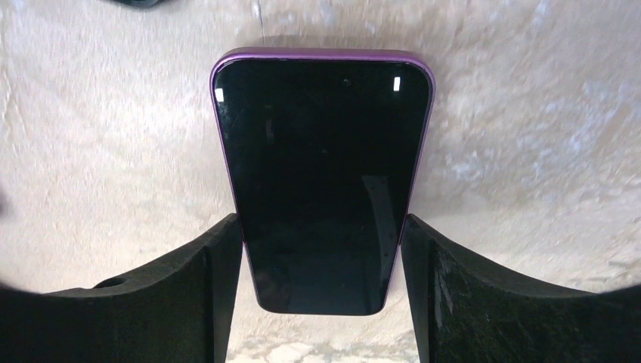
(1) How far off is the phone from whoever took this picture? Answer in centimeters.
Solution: Approximately 12.3 cm.
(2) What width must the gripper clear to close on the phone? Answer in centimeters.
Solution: The phone: about 7.0 cm.
